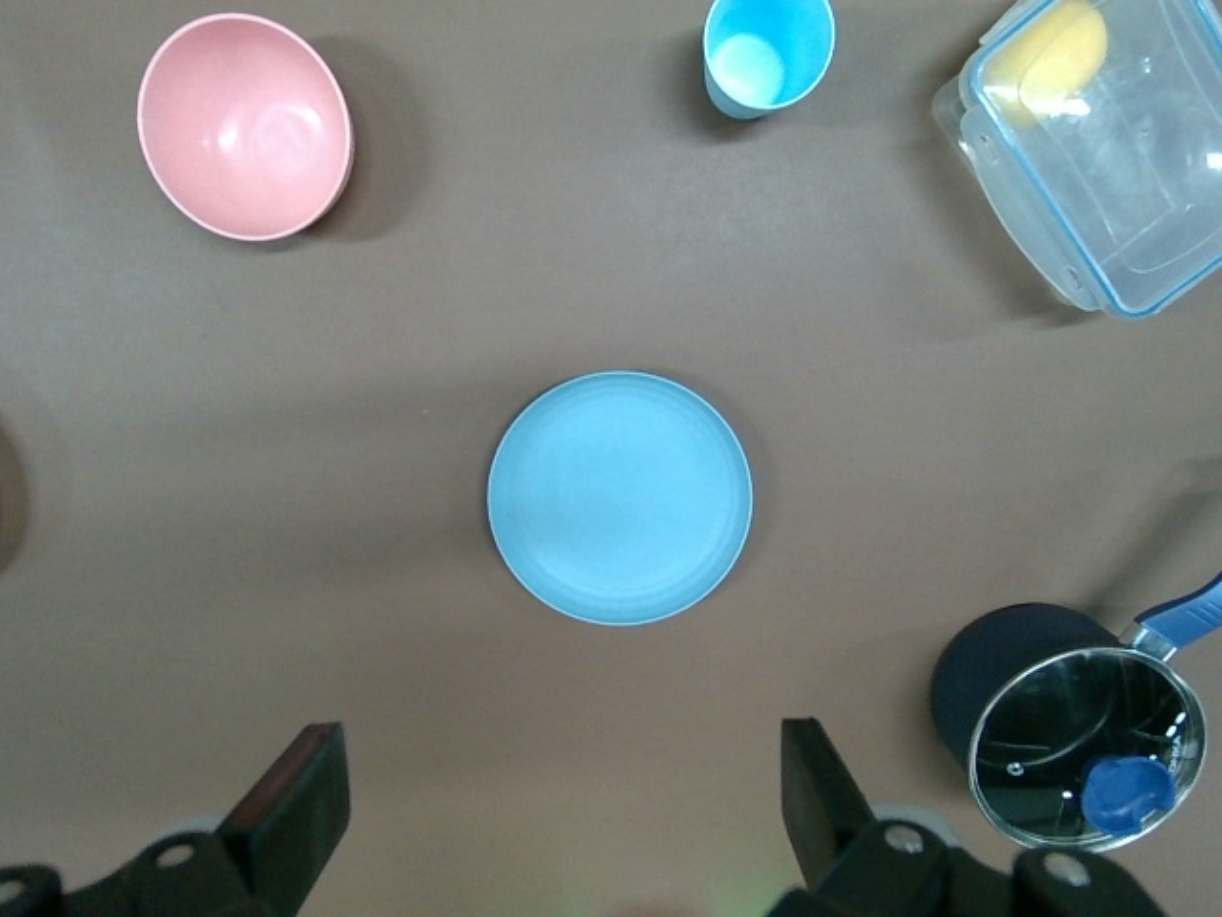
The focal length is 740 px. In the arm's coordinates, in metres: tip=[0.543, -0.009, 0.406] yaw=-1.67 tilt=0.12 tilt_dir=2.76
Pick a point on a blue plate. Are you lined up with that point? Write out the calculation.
Blue plate: at (621, 497)
Going straight down, the gripper lands at: (613, 416)
Offset right in the picture ≈ 0.006 m
Offset up in the picture ≈ -0.065 m
Picture right, in the arm's axes = (cos(yaw), sin(yaw)) = (cos(-1.67), sin(-1.67)) = (-0.099, -0.995)
Picture up, in the arm's axes = (-sin(yaw), cos(yaw)) = (0.995, -0.099)
Move = offset right × picture right + offset up × picture up = 0.006 × (-0.099, -0.995) + (-0.065) × (0.995, -0.099) = (-0.065, 0.000) m
New position = tip + move = (0.543, -0.009) + (-0.065, 0.000) = (0.478, -0.009) m
Length of the move = √((-0.065)² + 0.000²) = 0.065 m
Lined up (within 0.02 m)? 0.065 ≥ 0.02, so no
